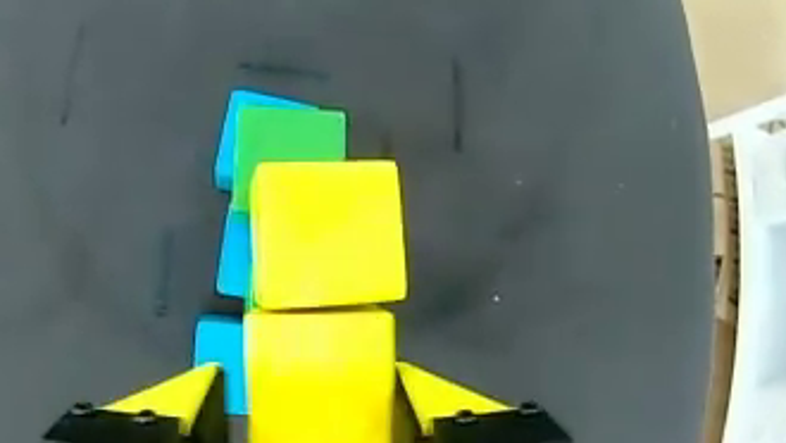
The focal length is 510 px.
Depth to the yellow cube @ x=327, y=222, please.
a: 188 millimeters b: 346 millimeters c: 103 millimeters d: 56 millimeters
c
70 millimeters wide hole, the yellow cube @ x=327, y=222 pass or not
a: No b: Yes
b
